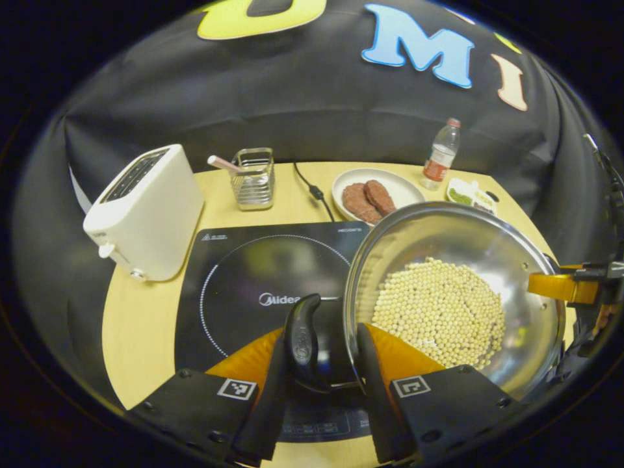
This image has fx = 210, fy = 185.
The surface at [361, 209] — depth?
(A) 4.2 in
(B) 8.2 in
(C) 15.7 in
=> C
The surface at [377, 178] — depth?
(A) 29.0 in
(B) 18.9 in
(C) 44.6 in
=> B
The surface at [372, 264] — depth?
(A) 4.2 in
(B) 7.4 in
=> B
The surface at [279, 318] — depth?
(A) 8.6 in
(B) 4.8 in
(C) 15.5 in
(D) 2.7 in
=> A
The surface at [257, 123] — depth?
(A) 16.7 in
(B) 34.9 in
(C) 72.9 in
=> A
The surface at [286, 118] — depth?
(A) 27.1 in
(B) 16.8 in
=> B
